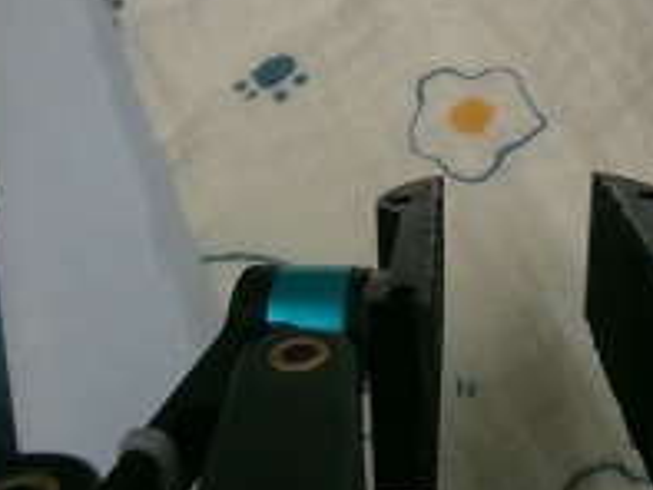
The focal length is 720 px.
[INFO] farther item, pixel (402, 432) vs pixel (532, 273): pixel (532, 273)
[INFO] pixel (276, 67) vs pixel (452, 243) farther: pixel (276, 67)
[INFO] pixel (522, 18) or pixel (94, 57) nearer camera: pixel (522, 18)
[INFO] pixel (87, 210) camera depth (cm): 17.5
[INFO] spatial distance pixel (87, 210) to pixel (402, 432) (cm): 12.0
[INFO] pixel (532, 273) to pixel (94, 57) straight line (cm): 13.2
